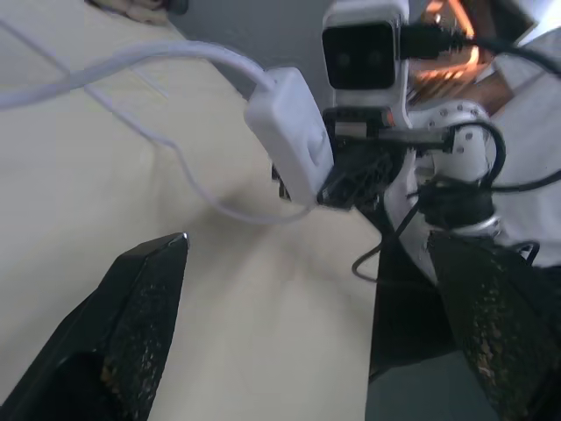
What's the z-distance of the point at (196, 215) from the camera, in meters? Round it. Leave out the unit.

0.31

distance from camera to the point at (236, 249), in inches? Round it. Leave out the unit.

12

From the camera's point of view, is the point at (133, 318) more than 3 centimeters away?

yes

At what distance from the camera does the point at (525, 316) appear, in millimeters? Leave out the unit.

63

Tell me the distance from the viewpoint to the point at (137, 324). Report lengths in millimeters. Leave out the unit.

65

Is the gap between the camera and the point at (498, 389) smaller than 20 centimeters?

yes

